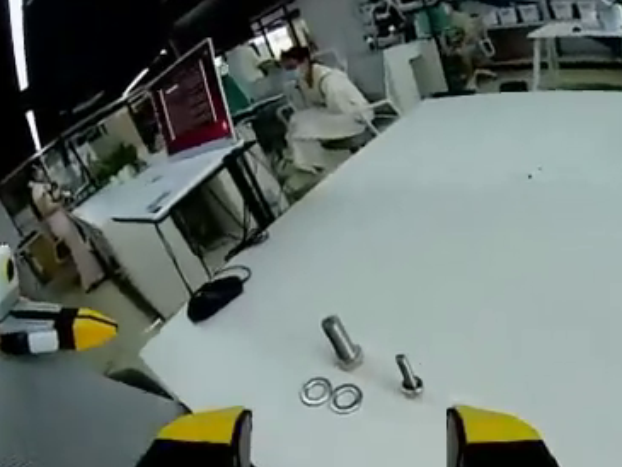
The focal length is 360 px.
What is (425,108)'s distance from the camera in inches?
44.43

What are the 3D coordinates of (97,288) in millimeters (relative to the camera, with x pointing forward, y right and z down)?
(3558, -2440, 590)

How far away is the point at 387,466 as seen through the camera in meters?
0.26

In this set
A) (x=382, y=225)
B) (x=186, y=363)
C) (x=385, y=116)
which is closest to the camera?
(x=186, y=363)

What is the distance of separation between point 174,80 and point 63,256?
15.159 ft

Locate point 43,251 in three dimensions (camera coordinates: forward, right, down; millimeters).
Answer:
(4059, -3799, 185)

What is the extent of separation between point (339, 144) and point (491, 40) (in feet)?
12.11

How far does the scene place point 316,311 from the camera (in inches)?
19.08

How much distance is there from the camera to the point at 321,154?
8.775ft

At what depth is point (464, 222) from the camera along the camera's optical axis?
51.5cm

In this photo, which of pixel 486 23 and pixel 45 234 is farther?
pixel 486 23

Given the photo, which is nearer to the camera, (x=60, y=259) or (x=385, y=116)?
(x=385, y=116)

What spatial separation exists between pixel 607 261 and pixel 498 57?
5.27m

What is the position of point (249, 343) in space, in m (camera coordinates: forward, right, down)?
(0.481, -0.087, 0.152)

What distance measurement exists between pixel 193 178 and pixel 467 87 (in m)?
4.28

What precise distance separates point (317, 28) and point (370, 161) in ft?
15.97

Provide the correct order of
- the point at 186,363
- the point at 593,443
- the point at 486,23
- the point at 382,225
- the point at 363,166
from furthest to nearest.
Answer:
the point at 486,23, the point at 363,166, the point at 382,225, the point at 186,363, the point at 593,443

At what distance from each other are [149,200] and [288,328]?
1.589 ft

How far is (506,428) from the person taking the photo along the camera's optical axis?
0.249 feet

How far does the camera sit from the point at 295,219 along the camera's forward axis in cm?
76.2

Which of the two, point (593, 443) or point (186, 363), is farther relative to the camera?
point (186, 363)

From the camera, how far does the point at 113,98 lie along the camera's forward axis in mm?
4661

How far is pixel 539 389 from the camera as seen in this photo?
256 millimetres
